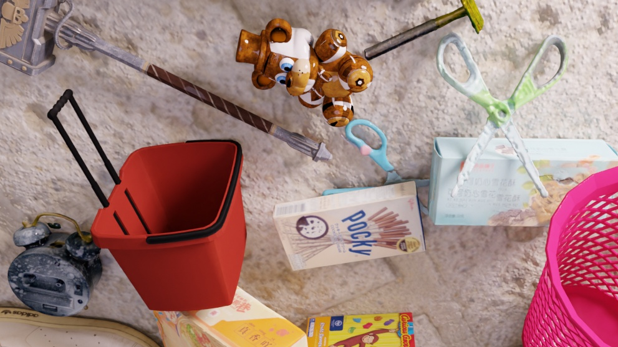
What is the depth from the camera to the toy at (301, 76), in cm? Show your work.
Edge pixels: (241, 31), (362, 91)
Physical span across the view ≈ 11.9 cm
Span in pixels = sqrt((362 - 241)^2 + (91 - 31)^2) = 135 px
Focal length ≈ 570 px
Depth = focal length * physical span / span in pixels = 570 * 11.9 / 135 = 50.2 cm
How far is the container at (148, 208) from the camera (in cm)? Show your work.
Edge pixels: (66, 90), (229, 304)
Physical span across the view ≈ 24.8 cm
Span in pixels = sqrt((229 - 66)^2 + (304 - 90)^2) = 269 px
Depth = focal length * physical span / span in pixels = 570 * 24.8 / 269 = 52.6 cm
